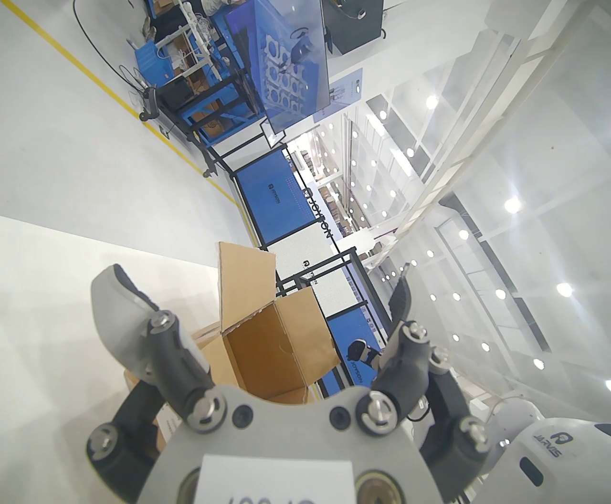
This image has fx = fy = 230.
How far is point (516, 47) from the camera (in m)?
2.57
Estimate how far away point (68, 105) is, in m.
1.20
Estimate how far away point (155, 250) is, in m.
1.42
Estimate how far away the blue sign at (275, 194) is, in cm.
361.7
